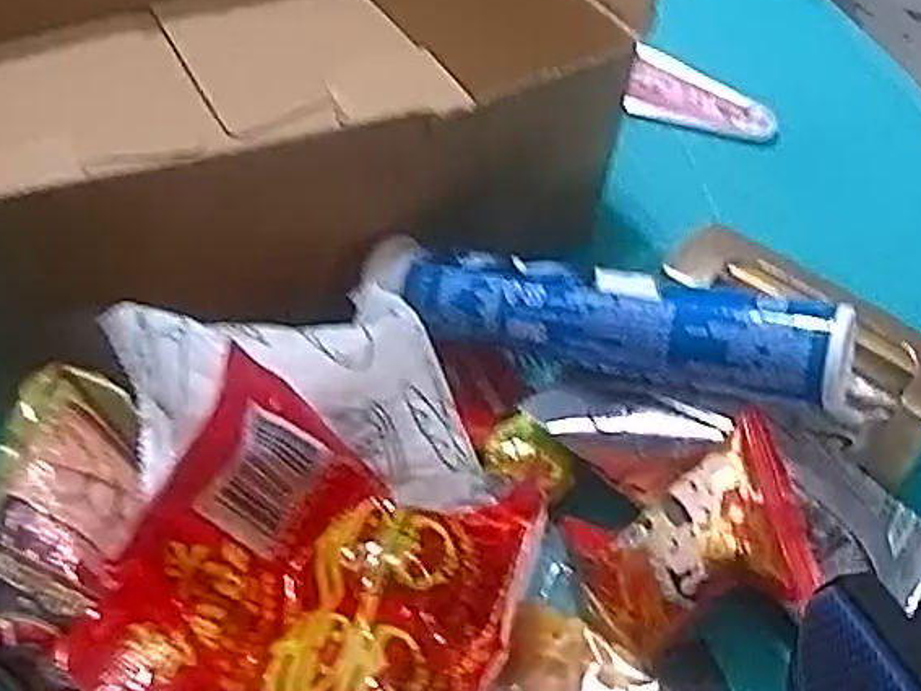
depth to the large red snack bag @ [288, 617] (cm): 19.9
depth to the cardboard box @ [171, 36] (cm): 45.5
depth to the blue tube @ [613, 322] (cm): 26.1
